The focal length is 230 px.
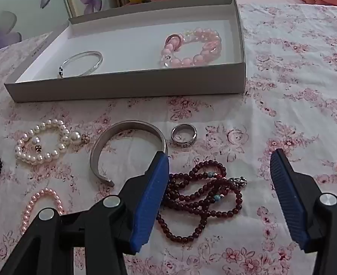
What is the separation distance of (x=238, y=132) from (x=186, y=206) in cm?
7.6

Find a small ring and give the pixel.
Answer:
(183,134)

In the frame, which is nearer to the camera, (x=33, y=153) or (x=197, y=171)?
(x=197, y=171)

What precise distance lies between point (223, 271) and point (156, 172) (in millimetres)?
77

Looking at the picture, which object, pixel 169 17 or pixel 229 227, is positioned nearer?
pixel 229 227

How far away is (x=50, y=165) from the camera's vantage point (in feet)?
0.687

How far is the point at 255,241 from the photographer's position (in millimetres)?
131

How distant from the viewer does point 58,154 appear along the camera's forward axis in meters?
0.214

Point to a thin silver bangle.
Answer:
[81,63]

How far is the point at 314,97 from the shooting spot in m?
0.189

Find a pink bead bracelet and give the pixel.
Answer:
(193, 47)

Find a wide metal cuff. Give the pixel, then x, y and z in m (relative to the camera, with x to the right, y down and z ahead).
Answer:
(124, 150), at (-0.038, 0.011, 0.202)

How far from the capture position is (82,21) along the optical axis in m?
0.395

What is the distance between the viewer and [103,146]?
8.26 inches

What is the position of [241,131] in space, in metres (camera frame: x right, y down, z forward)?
(0.060, -0.005, 0.187)

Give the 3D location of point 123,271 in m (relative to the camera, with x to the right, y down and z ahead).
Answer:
(-0.015, 0.040, 0.061)

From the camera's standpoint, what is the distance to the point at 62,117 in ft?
0.824

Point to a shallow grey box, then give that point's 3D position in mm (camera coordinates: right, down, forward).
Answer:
(130, 83), at (-39, -51, 224)

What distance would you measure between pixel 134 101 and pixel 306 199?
0.197 meters

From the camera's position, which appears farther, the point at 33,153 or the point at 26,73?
the point at 26,73

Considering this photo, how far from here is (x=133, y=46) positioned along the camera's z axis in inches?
12.61

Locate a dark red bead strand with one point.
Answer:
[205, 197]

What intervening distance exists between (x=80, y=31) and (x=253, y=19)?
0.321m
